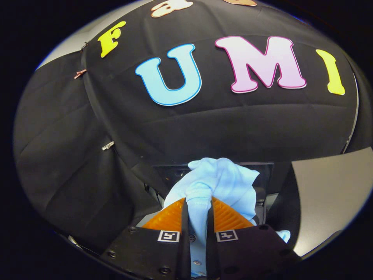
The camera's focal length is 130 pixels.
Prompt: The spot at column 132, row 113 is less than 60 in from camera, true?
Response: yes

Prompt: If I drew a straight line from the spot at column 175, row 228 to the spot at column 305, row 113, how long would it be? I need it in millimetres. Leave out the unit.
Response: 667

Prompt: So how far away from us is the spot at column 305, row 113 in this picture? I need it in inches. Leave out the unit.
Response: 14.9

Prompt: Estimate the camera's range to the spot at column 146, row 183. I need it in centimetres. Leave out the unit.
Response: 102.7

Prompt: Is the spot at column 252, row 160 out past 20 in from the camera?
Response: yes

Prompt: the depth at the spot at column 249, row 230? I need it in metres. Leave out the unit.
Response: 0.055

